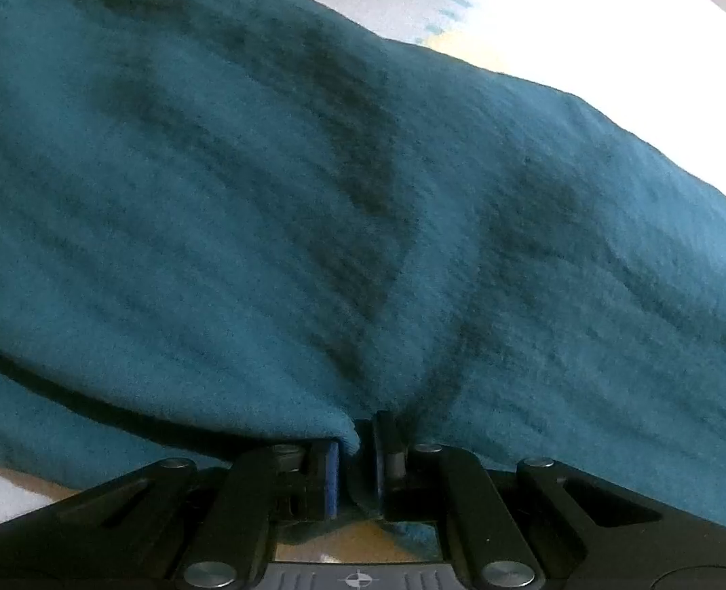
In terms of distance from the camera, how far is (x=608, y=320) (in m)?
0.143

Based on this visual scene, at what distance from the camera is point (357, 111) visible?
5.83 inches

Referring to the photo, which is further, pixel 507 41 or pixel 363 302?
pixel 507 41

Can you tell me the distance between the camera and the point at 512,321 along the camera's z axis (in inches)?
5.53

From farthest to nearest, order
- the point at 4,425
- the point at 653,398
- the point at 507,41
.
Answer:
the point at 507,41 > the point at 653,398 > the point at 4,425

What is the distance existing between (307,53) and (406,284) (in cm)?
8.4

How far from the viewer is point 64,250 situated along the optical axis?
127mm

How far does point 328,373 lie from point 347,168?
59 millimetres

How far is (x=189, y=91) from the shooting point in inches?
5.61

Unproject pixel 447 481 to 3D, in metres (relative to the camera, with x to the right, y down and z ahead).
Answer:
(0.015, 0.034, 0.086)

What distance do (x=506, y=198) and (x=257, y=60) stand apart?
0.302 feet

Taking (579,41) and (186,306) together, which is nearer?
(186,306)

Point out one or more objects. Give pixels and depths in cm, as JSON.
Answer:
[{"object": "teal pants", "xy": [294, 197], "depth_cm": 14.2}]

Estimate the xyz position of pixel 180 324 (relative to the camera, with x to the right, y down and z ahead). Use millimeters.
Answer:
(-49, 8, 128)

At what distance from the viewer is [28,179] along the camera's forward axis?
0.419 feet

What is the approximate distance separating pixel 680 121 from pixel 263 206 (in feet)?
0.881

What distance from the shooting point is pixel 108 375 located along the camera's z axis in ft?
0.388

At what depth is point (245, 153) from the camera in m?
0.142
